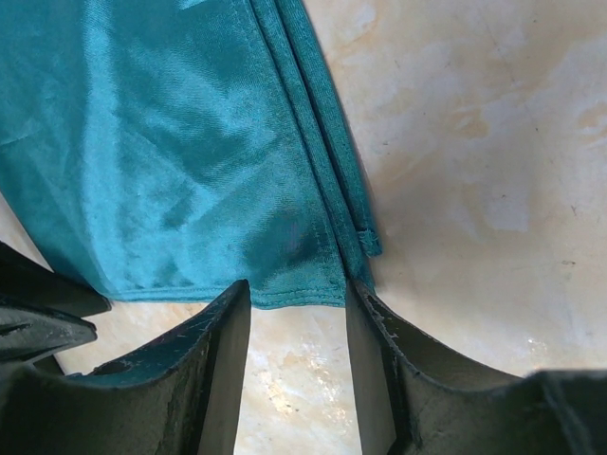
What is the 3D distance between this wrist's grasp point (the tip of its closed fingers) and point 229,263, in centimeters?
5.4

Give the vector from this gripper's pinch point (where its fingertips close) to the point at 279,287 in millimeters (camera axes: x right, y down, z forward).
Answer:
(-9, 5, 33)

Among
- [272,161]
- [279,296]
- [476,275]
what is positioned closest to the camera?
[476,275]

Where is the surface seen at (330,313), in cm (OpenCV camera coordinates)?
(1.2, 3.7, 17.4)

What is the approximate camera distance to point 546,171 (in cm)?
10.5

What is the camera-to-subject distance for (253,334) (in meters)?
0.212

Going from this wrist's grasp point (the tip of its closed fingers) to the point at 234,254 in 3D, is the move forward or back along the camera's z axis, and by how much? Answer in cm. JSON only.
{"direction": "forward", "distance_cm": 3.8}

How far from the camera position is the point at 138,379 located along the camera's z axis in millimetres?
62

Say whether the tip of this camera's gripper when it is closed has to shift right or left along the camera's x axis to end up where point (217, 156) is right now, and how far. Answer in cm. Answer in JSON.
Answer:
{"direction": "left", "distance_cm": 3.2}

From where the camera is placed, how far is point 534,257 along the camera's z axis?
0.386 feet

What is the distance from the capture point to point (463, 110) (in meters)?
0.110

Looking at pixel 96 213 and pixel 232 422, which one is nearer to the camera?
pixel 232 422

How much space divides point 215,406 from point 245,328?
4.3 cm

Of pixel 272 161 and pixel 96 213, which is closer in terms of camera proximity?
pixel 272 161

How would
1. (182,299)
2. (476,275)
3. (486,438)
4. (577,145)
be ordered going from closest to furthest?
(486,438), (577,145), (476,275), (182,299)

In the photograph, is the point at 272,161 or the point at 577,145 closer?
the point at 577,145

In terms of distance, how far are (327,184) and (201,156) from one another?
0.059m

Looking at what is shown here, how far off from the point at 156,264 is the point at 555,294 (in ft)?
0.611

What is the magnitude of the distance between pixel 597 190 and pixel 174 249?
0.178 m

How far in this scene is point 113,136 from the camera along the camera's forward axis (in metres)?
0.195

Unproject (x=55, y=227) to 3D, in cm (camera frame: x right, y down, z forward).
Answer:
(-16.0, 0.0, 26.4)

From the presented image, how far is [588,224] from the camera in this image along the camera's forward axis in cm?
10.6

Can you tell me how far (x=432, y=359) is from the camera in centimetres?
7.8

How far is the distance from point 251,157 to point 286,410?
15.2 centimetres

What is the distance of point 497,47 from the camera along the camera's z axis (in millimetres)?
99

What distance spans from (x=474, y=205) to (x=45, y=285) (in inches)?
10.67

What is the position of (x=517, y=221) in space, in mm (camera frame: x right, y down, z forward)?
(61, -2, 115)
